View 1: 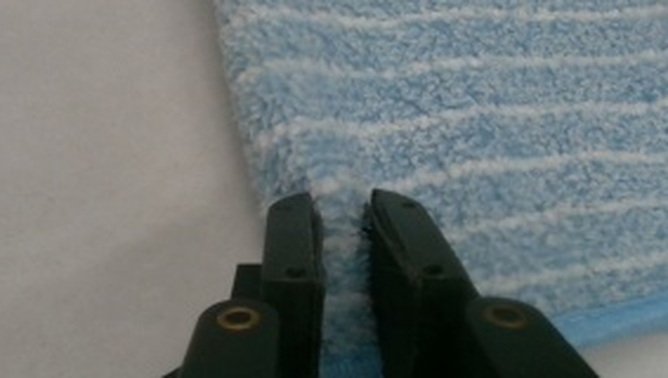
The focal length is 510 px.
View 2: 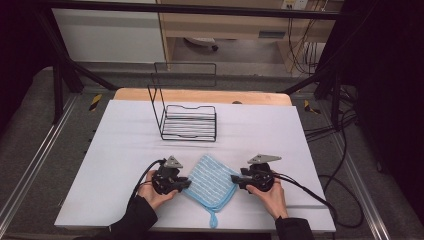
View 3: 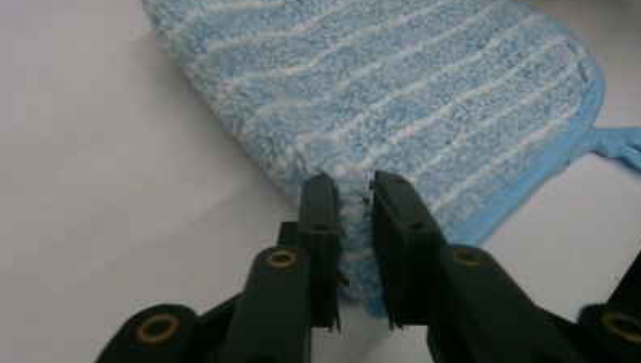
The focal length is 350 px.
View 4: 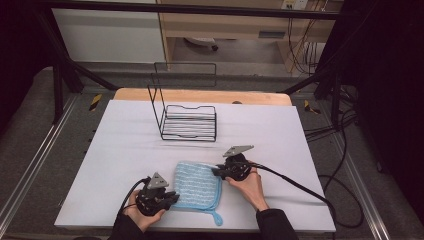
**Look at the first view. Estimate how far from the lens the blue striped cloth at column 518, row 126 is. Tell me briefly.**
Depth: 14.1 centimetres.

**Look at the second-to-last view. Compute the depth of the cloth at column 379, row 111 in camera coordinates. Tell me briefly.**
Roughly 12.4 centimetres from the viewpoint.

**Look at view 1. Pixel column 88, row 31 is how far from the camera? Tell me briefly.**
The camera is 12.9 centimetres from pixel column 88, row 31.

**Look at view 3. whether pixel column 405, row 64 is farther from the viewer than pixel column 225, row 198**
yep

